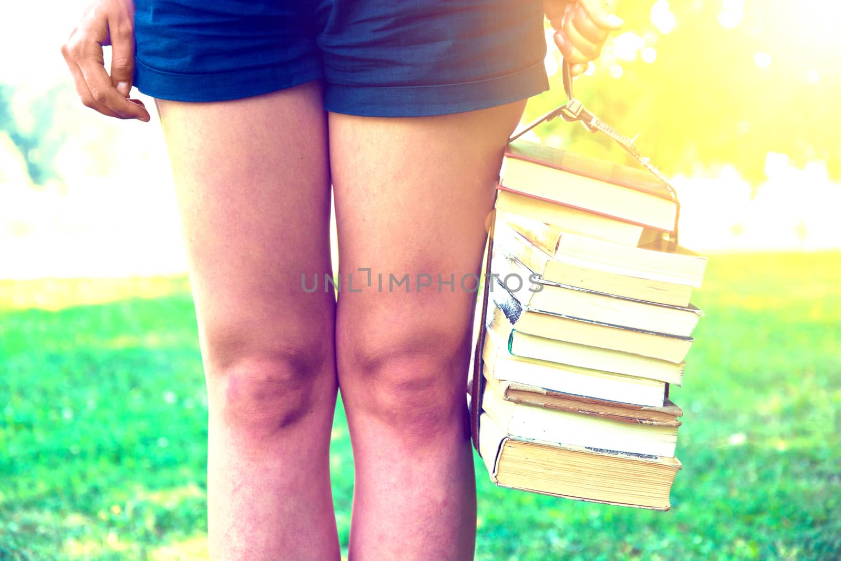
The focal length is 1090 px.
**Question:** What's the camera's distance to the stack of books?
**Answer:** 100.3 cm

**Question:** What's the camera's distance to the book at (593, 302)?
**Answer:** 98.9 cm

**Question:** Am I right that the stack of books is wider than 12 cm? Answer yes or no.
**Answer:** yes

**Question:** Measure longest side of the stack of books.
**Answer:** 32.1 cm

